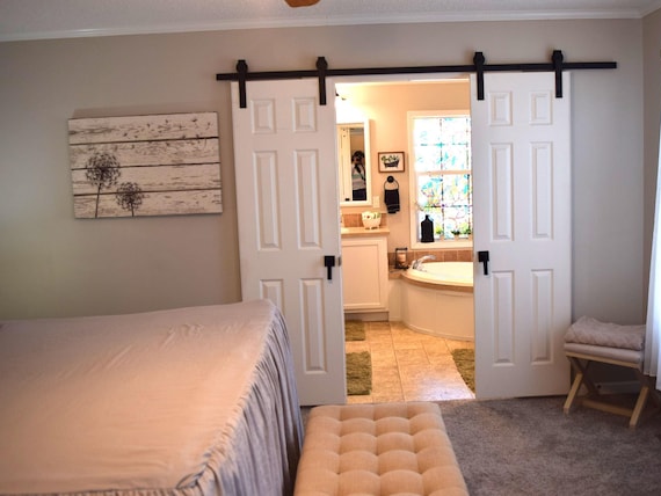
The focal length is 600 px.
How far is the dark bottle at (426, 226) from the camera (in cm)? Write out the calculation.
Edges: (427, 214), (427, 243)
Real size ~ 29.9 cm
Size in pixels = 243 - 214 = 29 px
Distance = focal length * real size / size in pixels = 600 * 29.9 / 29 = 618.6 cm
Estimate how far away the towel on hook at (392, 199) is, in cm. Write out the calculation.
Edges: (391, 189), (392, 213)
Real size ~ 25.3 cm
Size in pixels = sqrt((392 - 391)**2 + (213 - 189)**2) = 24 px
Distance = focal length * real size / size in pixels = 600 * 25.3 / 24 = 632.5 cm
